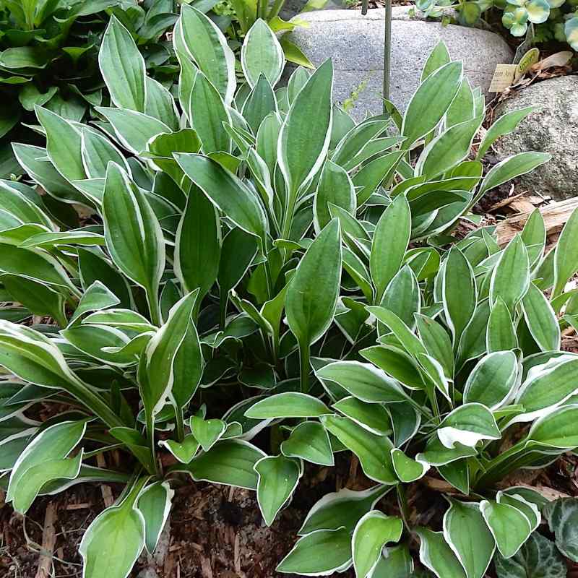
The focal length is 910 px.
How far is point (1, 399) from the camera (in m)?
0.838
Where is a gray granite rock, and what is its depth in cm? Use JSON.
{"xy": [407, 52], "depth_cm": 134.7}
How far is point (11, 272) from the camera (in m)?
0.810
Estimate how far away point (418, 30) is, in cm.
137.2
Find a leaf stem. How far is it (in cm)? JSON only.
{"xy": [152, 439], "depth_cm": 78.4}
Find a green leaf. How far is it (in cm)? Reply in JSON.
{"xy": [133, 234], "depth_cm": 79.0}
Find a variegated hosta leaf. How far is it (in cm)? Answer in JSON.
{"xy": [45, 462], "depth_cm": 72.7}
